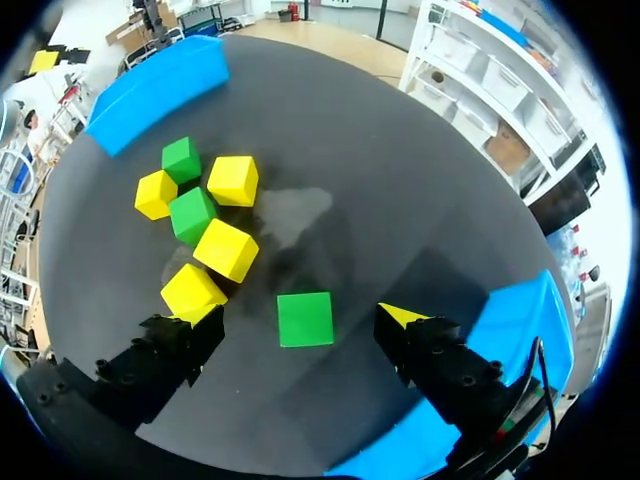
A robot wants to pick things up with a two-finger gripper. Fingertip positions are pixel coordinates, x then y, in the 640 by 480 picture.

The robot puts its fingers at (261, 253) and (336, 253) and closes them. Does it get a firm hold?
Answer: No

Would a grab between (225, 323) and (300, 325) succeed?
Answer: No

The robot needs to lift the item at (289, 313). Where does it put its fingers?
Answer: [[267, 319], [345, 316]]

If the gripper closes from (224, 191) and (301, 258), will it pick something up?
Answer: No

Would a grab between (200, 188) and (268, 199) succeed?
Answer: Yes

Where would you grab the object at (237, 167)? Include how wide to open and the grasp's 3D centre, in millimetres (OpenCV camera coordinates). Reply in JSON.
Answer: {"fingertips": [[178, 253], [268, 240]], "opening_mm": 75, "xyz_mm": [-64, 10, 144]}

